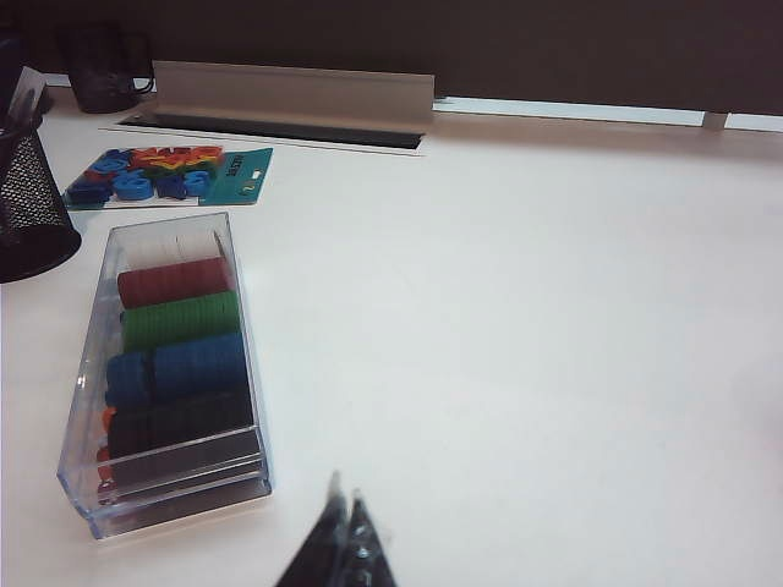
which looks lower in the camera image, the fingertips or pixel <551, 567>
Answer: pixel <551, 567>
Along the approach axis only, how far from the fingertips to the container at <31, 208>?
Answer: around 30cm
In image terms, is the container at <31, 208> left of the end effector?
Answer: yes
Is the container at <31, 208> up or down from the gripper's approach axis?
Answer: down
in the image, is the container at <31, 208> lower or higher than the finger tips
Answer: higher
